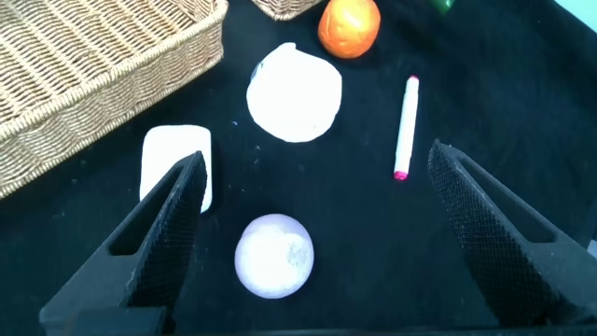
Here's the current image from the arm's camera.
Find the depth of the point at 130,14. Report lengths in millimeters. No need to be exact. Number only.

339

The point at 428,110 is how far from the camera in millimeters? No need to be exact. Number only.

397

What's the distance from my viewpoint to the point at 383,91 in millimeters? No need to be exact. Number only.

392

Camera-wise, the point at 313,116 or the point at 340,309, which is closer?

point at 340,309

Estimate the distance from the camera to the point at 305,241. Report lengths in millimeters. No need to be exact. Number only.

249

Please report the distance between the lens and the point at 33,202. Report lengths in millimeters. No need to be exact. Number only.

252

